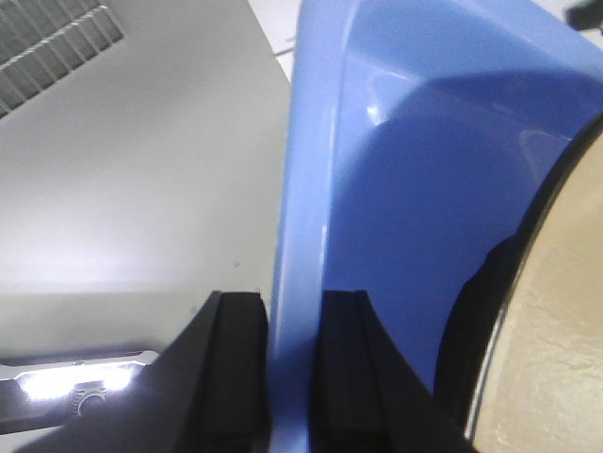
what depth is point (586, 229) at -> 16.4cm
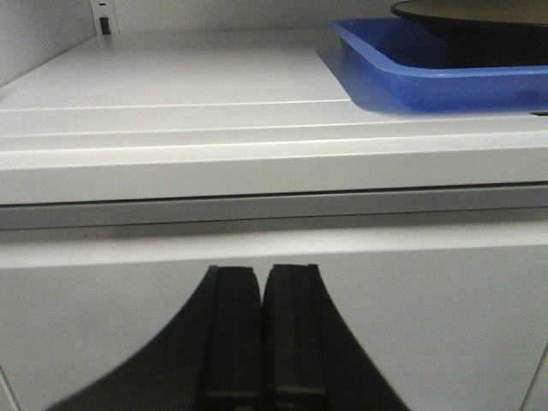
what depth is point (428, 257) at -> 27.1cm
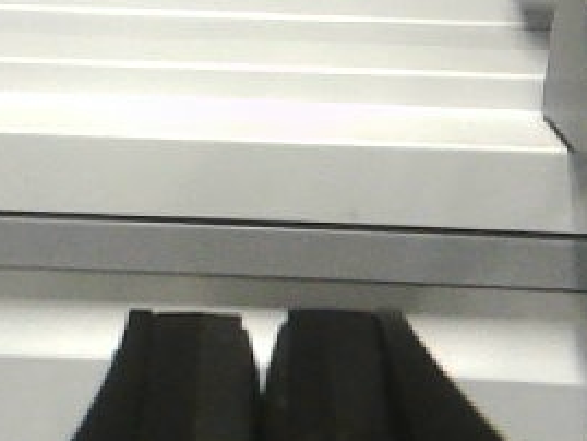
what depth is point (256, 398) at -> 9.9cm
